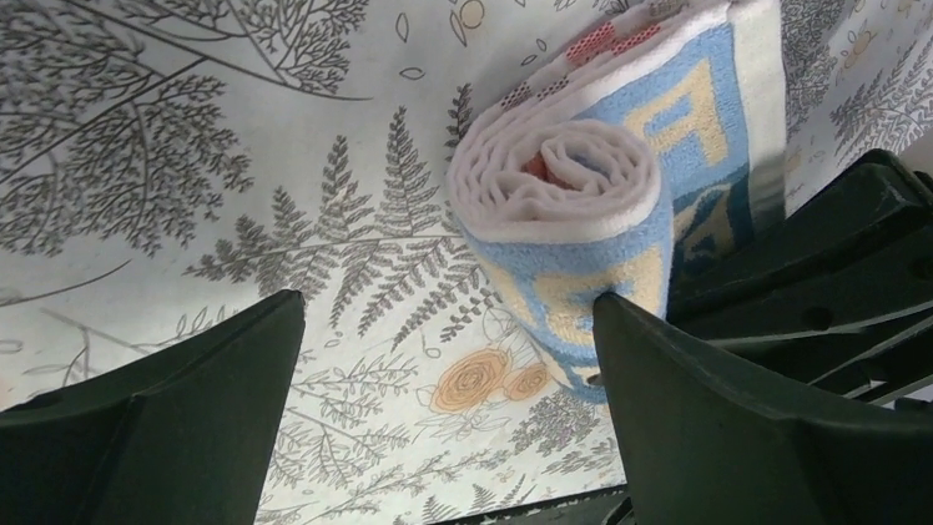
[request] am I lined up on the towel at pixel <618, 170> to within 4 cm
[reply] Nope.
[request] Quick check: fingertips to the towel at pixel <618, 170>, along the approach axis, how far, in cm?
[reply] 1.9 cm.
